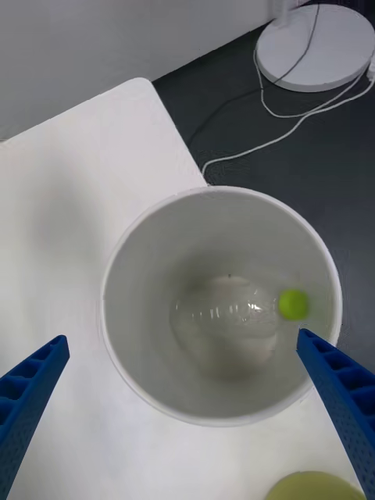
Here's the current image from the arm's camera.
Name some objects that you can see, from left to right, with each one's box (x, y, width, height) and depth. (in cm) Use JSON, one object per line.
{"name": "white bucket", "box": [101, 187, 241, 239], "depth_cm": 37.8}
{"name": "white round lamp base", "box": [257, 4, 118, 88], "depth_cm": 155.3}
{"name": "green ball", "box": [278, 289, 31, 31], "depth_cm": 31.2}

